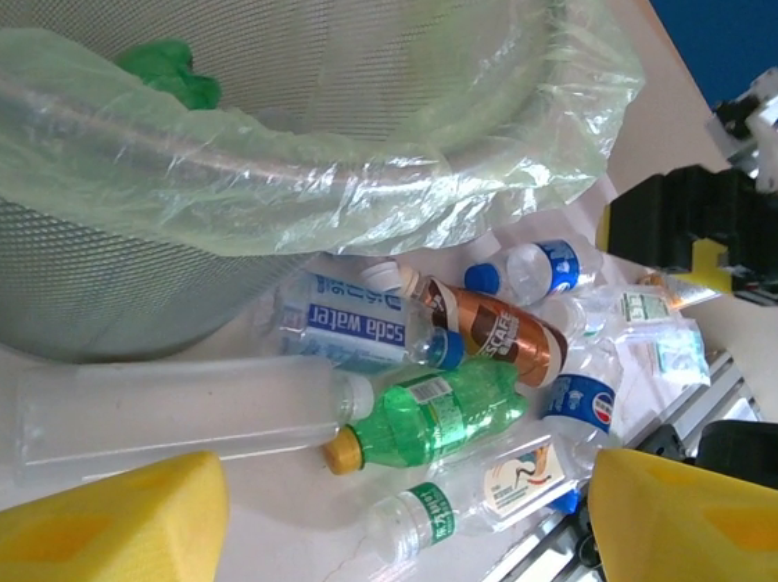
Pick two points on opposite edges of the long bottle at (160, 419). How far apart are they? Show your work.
Physical size ≈ 20.0 cm
Opposite edges: (18, 425), (369, 411)
Size in the image = √((369 − 18)² + (425 − 411)²) = 351 px
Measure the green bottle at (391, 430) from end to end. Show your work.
Physical size ≈ 15.1 cm
Opposite edges: (325, 453), (513, 389)
Size in the image = √((513 − 325)² + (453 − 389)²) = 199 px
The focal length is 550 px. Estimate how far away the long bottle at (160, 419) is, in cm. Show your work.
Distance = focal length × physical size ÷ size in the image = 550 × 20.0 ÷ 351 = 31.3 cm
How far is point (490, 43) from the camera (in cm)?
21.3
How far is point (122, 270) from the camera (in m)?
0.18
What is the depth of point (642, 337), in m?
0.57
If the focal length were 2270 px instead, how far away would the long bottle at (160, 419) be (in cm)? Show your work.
Distance = focal length × physical size ÷ size in the image = 2270 × 20.0 ÷ 351 = 129.3 cm
